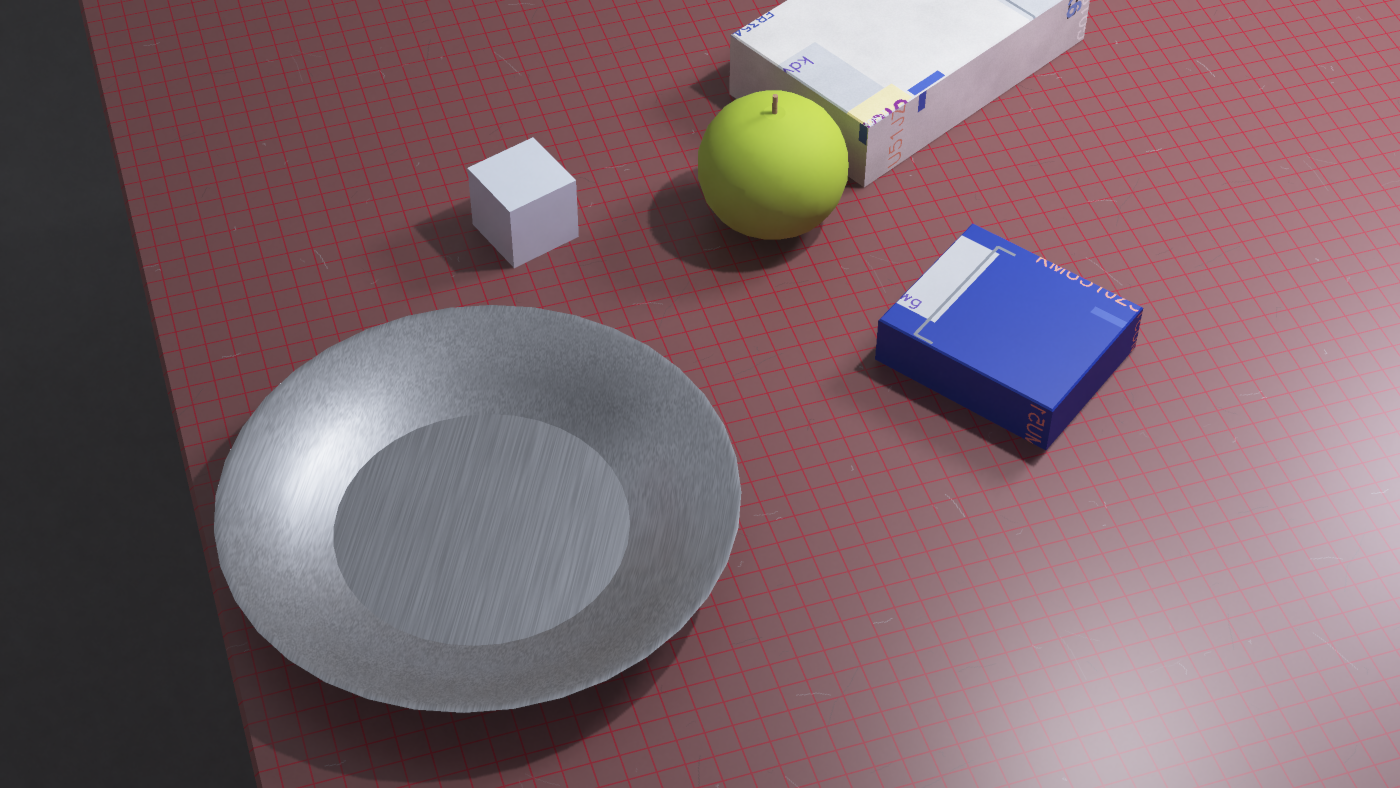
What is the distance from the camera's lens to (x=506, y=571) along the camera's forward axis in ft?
3.240

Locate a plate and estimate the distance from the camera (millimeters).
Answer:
(477, 508), 1010 millimeters

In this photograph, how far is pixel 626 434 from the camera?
40.61 inches

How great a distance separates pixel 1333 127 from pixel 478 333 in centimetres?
44.4

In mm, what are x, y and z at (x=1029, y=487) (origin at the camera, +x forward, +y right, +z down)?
(1024, 142, 40)

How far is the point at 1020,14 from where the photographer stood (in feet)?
3.857

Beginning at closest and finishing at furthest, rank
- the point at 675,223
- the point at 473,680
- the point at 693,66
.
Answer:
the point at 473,680 < the point at 675,223 < the point at 693,66

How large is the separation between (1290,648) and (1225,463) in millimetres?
99

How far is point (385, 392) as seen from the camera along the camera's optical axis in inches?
41.08

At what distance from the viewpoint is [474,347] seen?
1.055 meters

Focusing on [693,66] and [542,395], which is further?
[693,66]

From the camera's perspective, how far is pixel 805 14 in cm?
117.5

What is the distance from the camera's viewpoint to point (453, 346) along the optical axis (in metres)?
1.055

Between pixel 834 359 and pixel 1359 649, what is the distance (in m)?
0.262

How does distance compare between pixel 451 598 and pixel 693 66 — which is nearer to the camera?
pixel 451 598

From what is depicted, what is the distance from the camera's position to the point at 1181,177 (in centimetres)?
115.5

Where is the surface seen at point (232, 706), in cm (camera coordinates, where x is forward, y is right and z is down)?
(174.6, -34.4, 23.0)

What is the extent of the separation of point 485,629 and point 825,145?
28.1 centimetres
